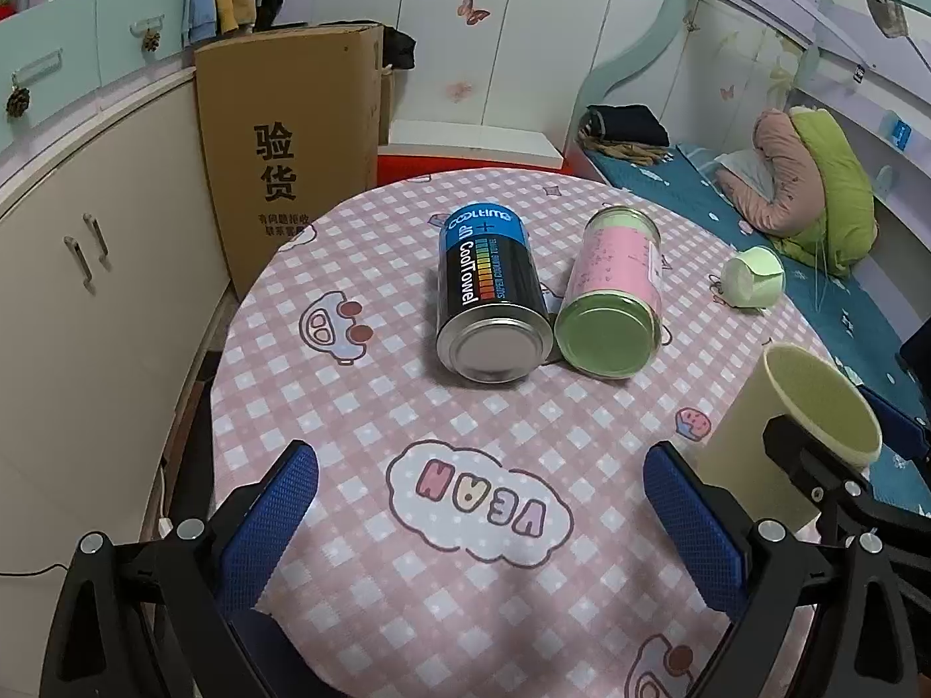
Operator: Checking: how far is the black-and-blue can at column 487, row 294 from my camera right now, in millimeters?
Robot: About 213 millimeters
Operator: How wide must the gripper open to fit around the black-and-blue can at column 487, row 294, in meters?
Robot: About 0.06 meters
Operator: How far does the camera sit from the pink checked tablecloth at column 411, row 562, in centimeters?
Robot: About 17 centimeters
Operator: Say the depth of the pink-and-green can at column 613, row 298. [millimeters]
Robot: About 228 millimeters
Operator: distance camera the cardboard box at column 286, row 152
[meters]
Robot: About 0.88 meters
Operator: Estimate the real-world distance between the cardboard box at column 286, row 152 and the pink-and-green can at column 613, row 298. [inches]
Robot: About 38 inches
